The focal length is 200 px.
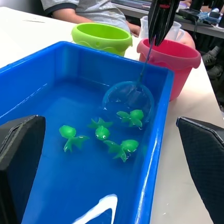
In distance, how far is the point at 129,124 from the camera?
0.28 m

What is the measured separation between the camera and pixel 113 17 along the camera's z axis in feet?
3.42

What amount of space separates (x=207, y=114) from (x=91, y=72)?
0.23 m

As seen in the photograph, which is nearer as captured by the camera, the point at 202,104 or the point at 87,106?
the point at 87,106

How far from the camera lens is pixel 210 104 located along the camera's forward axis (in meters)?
0.42

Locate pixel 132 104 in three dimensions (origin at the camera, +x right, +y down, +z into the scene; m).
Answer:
(0.032, -0.012, 0.322)

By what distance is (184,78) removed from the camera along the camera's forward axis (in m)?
0.35

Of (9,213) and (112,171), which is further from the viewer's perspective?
(112,171)

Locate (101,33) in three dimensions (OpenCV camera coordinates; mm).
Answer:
(-23, -168, 434)

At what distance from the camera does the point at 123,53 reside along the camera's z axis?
0.37 metres

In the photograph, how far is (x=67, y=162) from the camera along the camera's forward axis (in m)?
0.22

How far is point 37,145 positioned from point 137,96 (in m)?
0.25

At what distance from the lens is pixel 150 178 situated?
0.15 m

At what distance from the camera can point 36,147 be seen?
0.08 metres

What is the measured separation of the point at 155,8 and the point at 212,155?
0.27 m

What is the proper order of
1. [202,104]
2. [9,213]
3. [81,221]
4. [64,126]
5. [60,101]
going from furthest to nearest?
[202,104], [60,101], [64,126], [81,221], [9,213]

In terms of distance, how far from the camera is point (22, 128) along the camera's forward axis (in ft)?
0.24

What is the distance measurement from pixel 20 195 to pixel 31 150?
0.02 meters

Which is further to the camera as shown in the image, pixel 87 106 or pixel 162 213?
pixel 87 106

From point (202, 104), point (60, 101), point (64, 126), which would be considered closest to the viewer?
point (64, 126)

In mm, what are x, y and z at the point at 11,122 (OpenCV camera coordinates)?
(-38, 4, 76)

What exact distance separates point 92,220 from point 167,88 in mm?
174

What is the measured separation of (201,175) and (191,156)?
0.40 inches
